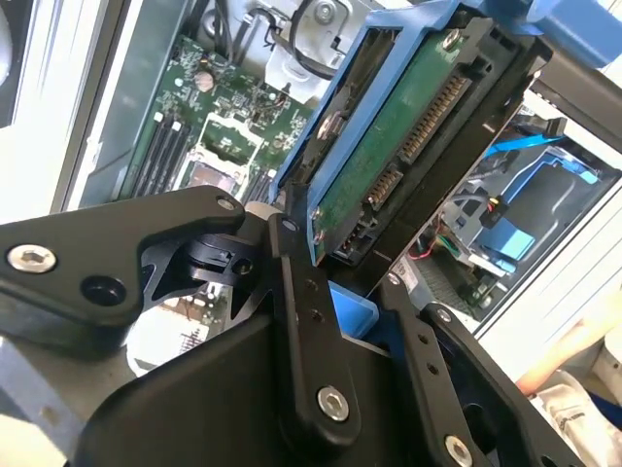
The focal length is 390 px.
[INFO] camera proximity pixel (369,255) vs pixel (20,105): Pixel (369,255).
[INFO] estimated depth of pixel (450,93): 0.10 m.
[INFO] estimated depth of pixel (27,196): 0.49 m.
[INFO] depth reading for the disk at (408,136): 0.11 m.
